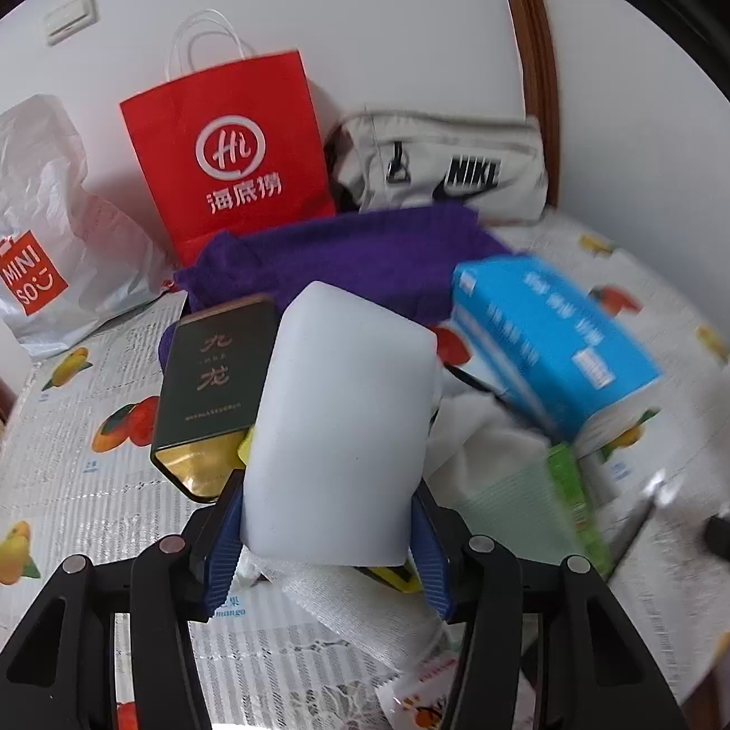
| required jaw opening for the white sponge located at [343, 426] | 5.2 cm |
